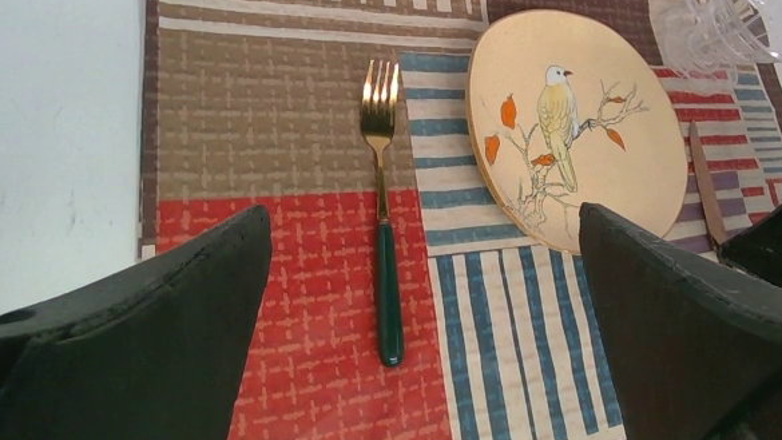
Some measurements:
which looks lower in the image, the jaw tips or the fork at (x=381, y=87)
The jaw tips.
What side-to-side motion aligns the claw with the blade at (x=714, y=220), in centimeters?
24.7 cm to the right.
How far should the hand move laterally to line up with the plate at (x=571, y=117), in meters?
0.114 m to the right.
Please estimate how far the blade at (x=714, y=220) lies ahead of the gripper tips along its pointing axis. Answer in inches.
6.3 in.
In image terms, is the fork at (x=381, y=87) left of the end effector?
Yep.
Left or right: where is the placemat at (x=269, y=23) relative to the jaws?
Left.
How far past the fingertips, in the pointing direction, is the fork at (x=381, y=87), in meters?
0.183 m.
